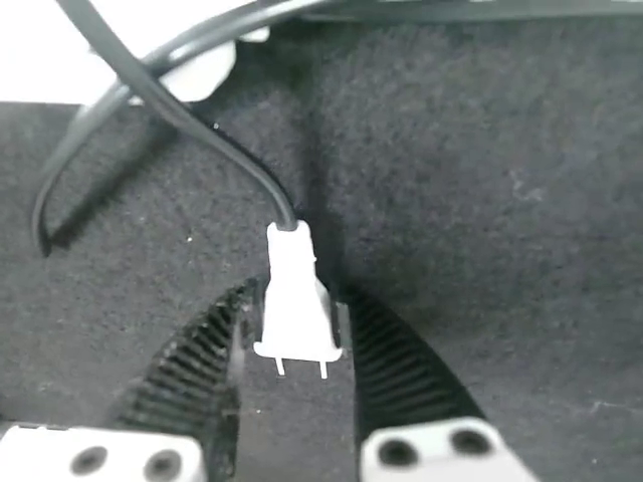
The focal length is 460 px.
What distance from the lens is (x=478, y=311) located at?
0.389ft

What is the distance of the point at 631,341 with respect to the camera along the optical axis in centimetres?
11.7

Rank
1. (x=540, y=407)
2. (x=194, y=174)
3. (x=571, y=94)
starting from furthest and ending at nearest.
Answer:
(x=540, y=407) → (x=194, y=174) → (x=571, y=94)

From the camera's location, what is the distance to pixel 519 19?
7.8 centimetres

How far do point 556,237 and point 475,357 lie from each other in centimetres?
4.4

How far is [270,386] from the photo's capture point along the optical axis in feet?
0.499

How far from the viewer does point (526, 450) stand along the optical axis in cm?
15.1

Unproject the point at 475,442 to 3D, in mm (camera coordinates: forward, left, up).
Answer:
(77, -27, -35)

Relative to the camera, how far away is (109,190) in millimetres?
114

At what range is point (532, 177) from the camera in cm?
9.5

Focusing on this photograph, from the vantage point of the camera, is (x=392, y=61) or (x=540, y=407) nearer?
(x=392, y=61)

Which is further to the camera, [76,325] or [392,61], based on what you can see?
[76,325]

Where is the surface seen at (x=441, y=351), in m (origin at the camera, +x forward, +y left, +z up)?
(0.129, -0.036, -0.033)

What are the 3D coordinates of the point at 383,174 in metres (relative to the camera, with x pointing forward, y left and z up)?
(0.100, -0.015, 0.013)

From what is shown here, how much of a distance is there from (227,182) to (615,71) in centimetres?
8.0

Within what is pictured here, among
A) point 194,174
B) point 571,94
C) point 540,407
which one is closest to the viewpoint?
point 571,94

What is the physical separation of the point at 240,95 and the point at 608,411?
13.5 cm

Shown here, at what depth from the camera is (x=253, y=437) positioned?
0.566ft

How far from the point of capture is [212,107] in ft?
0.317

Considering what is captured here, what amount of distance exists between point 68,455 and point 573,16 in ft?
0.362

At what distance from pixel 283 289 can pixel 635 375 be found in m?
0.098

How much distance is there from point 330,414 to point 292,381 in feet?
0.066
